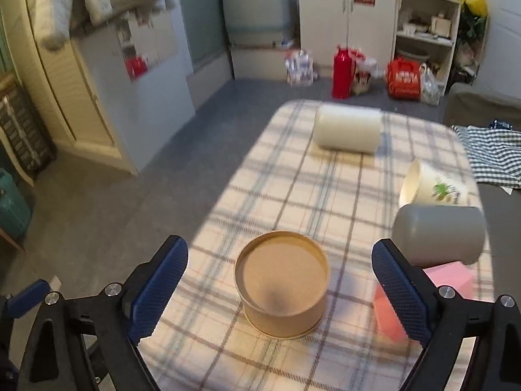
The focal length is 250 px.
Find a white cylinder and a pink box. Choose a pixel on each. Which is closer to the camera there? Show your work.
White cylinder: pixel (348, 134), depth ≈ 36.0 cm
Pink box: pixel (454, 277), depth ≈ 17.5 cm
Comparison: 17.5 < 36.0
Answer: pink box
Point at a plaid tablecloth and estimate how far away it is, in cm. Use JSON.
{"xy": [321, 190], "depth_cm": 33.8}
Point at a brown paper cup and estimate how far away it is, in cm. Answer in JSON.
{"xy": [281, 284], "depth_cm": 17.0}
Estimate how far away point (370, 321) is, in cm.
20.5
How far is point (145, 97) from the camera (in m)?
1.094
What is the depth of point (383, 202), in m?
0.315
